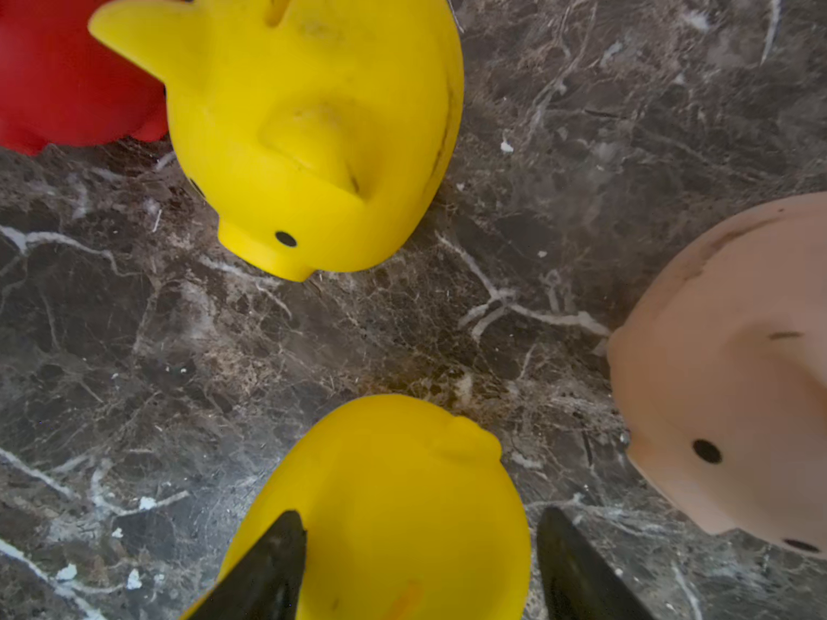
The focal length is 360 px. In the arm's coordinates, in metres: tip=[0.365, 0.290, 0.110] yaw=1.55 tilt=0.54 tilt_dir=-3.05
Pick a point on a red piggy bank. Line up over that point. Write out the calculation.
Red piggy bank: pixel (9, 71)
Going straight down, the gripper lands at: (425, 520)
Offset right in the image ~ -0.156 m
Offset up in the image ~ 0.140 m
Image right, in the arm's axes = (cos(yaw), sin(yaw)) = (cos(1.55), sin(1.55)) = (0.021, 1.000)
Image up, in the arm's axes = (-sin(yaw), cos(yaw)) = (-1.000, 0.021)
Move = offset right * image right + offset up * image up = -0.156 * (0.021, 1.000) + 0.140 * (-1.000, 0.021) = (-0.143, -0.153) m
Goal = tip + move = (0.365, 0.290) + (-0.143, -0.153) = (0.222, 0.137) m
Distance to move = sqrt((-0.143)**2 + (-0.153)**2) = 0.209 m
Already lined up (within 0.02 m)? 0.209 >= 0.02, so no
